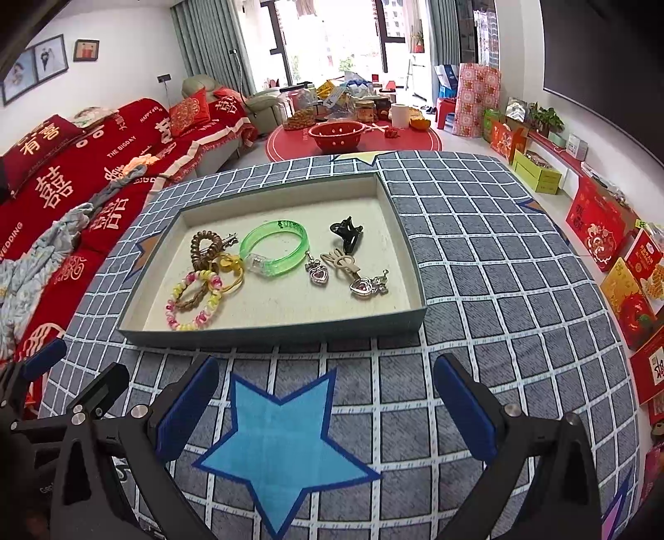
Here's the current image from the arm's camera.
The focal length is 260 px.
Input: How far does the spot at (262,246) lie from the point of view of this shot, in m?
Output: Estimated at 0.28 meters.
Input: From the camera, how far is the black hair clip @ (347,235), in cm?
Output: I'd estimate 25 centimeters.
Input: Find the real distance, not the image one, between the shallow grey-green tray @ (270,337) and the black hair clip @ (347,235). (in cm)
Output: Around 13 centimeters, point to point.
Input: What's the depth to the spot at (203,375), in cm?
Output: Close to 9 centimeters.
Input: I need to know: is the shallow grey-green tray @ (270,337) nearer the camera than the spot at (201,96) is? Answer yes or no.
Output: yes
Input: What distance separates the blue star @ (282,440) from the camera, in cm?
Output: I'd say 15 centimeters.
